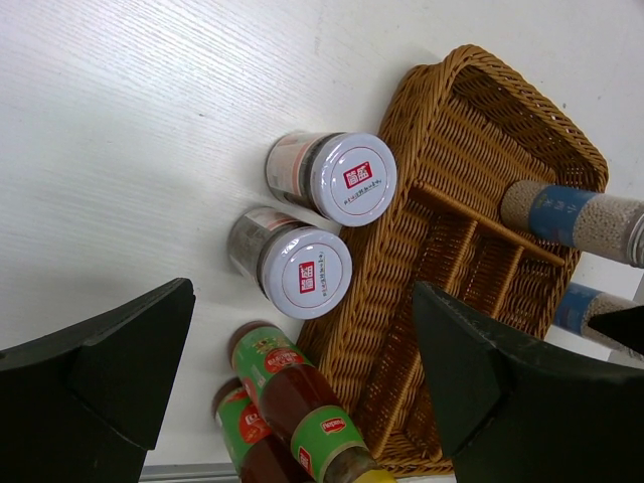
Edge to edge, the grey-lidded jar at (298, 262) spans 5.5 centimetres.
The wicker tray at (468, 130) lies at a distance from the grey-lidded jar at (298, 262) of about 26.5 centimetres.
